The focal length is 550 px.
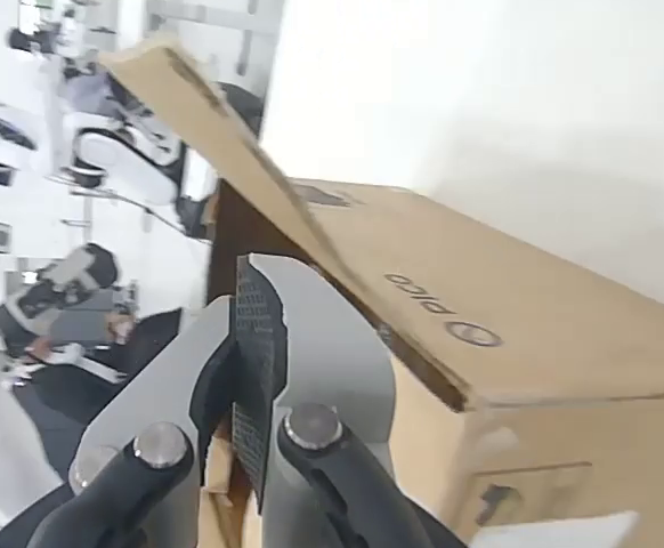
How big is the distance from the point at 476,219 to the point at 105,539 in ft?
1.129

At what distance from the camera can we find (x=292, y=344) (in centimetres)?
9.7

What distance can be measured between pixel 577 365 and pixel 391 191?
25.8cm

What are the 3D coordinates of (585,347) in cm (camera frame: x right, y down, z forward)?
(8.6, 2.6, 20.0)

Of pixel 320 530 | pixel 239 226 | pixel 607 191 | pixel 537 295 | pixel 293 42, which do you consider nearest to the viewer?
pixel 320 530

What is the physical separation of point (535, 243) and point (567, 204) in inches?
1.18

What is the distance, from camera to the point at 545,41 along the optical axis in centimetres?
32.9

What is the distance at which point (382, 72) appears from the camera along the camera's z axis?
48.7cm

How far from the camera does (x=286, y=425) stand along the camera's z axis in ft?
0.276

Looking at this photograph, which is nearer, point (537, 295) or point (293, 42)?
point (537, 295)

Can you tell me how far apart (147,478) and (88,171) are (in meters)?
2.416

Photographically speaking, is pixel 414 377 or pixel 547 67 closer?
pixel 414 377

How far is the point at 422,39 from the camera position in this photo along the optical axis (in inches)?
17.12

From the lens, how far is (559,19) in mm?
319

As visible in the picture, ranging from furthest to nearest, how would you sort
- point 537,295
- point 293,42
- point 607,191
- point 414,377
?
point 293,42
point 607,191
point 537,295
point 414,377

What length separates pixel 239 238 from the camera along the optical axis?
0.383 meters

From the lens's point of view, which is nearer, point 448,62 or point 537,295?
point 537,295

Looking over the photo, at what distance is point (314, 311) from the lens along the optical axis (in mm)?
104

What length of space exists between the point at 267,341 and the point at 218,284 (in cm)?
29.5

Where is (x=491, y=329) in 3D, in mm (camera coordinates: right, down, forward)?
(54, 19, 199)

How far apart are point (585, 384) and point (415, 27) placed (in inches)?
13.81

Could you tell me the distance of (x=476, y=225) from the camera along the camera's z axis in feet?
1.178

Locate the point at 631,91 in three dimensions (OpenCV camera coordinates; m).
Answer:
(0.141, -0.087, 0.281)
